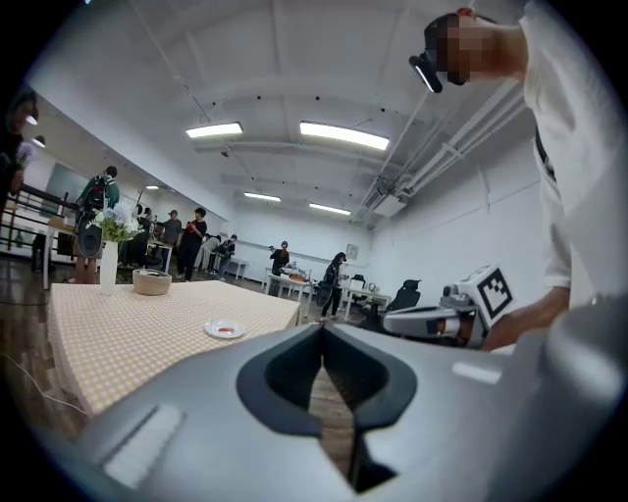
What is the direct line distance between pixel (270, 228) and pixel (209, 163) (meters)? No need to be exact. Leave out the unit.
3.01
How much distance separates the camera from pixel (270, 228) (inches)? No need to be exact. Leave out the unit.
210
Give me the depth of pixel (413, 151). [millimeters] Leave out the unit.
2276
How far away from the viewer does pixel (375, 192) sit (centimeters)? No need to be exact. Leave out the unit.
313
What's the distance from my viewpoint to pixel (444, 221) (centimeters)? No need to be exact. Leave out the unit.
202
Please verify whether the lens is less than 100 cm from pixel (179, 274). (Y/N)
N
